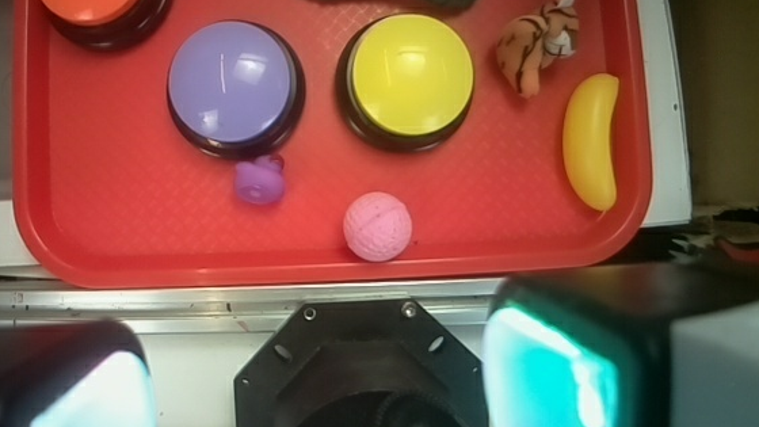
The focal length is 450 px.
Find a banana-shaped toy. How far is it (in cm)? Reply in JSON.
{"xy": [590, 140], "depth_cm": 28.0}
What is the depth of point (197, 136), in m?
0.269
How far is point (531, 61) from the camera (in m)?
0.272
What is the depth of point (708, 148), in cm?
29.1
